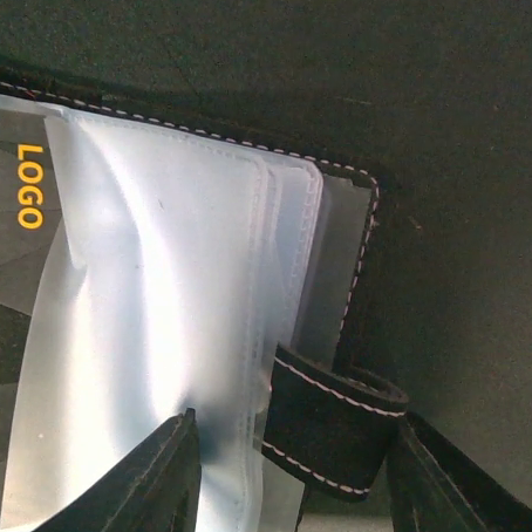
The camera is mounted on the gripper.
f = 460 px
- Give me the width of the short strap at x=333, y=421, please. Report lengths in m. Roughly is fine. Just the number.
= 0.02
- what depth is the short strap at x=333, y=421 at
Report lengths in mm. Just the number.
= 79
